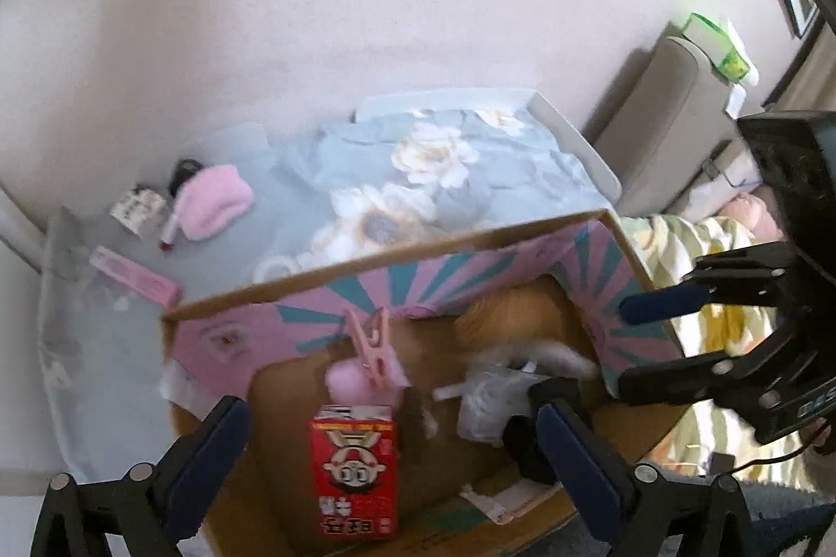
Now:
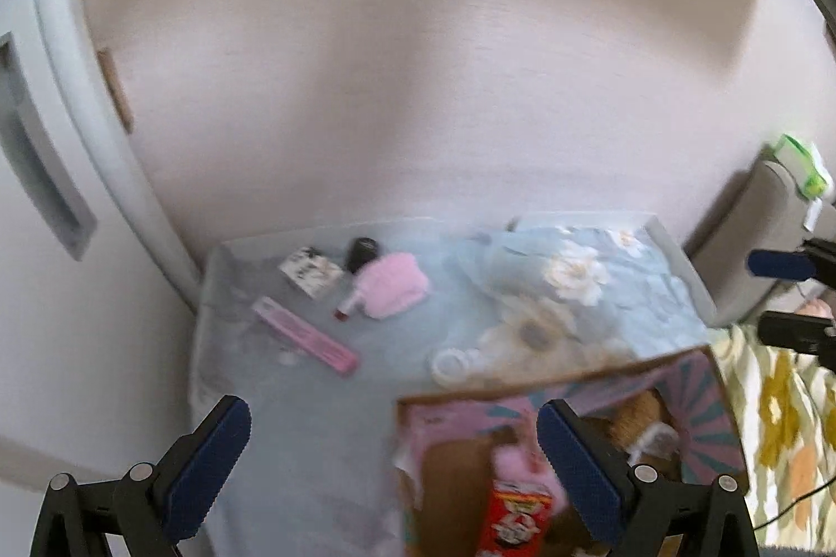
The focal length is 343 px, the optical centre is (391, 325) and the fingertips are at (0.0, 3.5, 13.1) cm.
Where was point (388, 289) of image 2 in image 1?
[203, 205]
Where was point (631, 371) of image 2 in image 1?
[491, 243]
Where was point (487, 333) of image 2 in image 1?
[321, 233]
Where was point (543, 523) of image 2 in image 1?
[388, 457]
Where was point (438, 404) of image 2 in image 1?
[214, 314]
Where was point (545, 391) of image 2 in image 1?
[359, 280]
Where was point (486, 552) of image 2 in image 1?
[331, 500]
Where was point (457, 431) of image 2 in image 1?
[271, 349]
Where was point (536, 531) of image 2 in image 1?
[381, 468]
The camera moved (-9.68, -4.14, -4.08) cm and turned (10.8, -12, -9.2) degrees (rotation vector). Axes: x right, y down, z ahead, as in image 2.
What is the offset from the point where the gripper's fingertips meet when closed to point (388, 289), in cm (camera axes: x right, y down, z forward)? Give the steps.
Match in image 1: (203, 205)
Lens distortion: too large to triangulate
Estimated depth ≈ 37.8 cm
Right of the camera = (x − centre x) × depth ÷ focal length = (388 − 391) × 37.8 ÷ 343 = -0.3 cm
Down from the camera = (y − centre y) × depth ÷ focal length = (289 − 325) × 37.8 ÷ 343 = -4.0 cm
Offset = (right, down, depth) − fingertips = (-0.3, -4.0, 37.8) − (0.0, 3.5, 13.1) = (-0.3, -7.5, 24.7) cm
Would the fingertips close on that exact spot? no
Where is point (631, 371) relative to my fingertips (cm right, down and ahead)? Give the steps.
Match in image 1: (491, 243)
Lens distortion: too large to triangulate
Estimated depth ≈ 25.2 cm
Right of the camera ≈ 21.6 cm
Down from the camera ≈ 4.2 cm
Offset = (right, down, depth) − fingertips = (21.6, 4.2, 25.2) − (0.0, 3.5, 13.1) = (21.6, 0.7, 12.1) cm
Would the fingertips close on that exact spot? no
